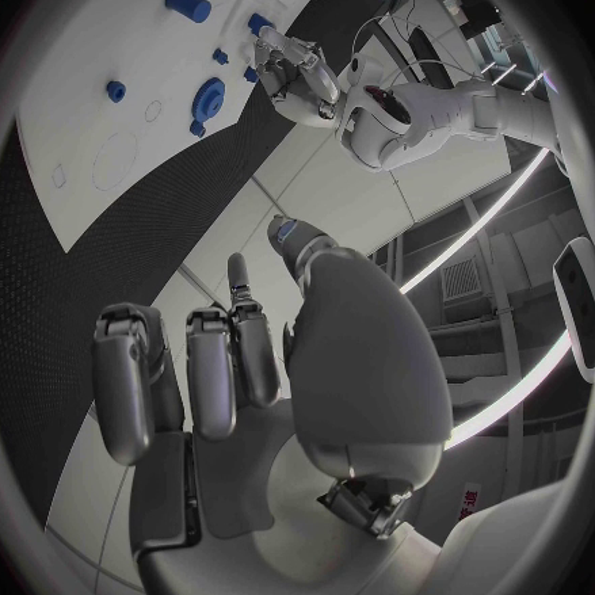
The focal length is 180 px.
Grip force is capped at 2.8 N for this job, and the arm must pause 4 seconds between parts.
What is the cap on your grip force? 2.8 N
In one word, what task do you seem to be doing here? Assembly
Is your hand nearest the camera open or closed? Open, holding nothing
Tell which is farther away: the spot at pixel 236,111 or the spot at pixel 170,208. spot at pixel 170,208
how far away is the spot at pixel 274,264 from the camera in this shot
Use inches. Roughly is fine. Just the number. 53
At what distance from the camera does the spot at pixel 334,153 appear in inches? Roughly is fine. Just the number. 47
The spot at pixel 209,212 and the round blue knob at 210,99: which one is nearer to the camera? round blue knob at 210,99
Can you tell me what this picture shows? A fisheye view past a grey robotic hand in the foreground shows a second robot arm reaching toward blue parts on a white surface with outlined shapes.
